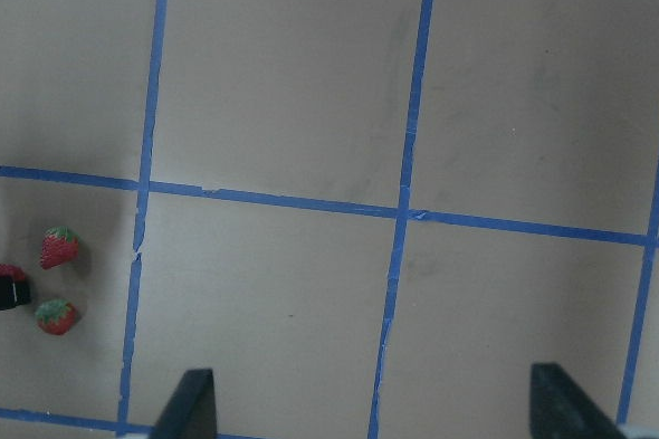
- How far forward, along the gripper's axis, is the strawberry at (61, 242) from the tips of the jaws? (in inches) Round it. Leave out the unit.
= 12
- how far sideways is the strawberry at (61, 242) from the tool tip
(in inches) Round it.
= 10 to the left
